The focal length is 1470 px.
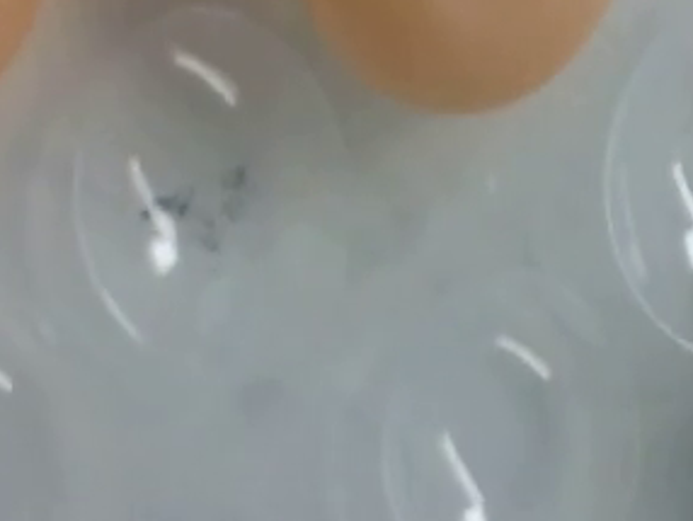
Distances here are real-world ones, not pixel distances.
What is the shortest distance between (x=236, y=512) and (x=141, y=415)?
0.063 feet

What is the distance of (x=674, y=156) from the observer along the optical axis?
0.663 feet

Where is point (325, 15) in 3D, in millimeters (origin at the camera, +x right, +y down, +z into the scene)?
(-2, -29, 173)

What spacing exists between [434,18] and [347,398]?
63 mm

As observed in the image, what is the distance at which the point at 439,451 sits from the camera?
0.679 ft

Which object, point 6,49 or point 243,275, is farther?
point 243,275

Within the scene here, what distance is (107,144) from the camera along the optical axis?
0.20 m

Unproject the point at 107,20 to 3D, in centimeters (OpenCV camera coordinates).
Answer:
(-3.2, -3.3, 20.2)

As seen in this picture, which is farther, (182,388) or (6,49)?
(182,388)

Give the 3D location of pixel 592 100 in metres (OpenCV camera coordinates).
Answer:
(0.034, -0.022, 0.202)

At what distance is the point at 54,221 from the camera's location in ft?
0.67

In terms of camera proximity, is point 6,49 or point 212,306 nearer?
point 6,49

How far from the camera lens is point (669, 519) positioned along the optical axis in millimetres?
207

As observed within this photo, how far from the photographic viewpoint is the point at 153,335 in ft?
0.68

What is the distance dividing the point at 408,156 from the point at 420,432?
3.9 centimetres

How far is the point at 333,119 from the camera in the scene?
0.20 meters

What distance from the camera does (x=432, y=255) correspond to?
204 millimetres

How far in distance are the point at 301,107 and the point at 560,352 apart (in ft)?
0.16

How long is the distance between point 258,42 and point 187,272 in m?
0.03

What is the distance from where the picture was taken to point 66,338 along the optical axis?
0.679 feet

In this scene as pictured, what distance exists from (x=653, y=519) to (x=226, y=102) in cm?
8.4
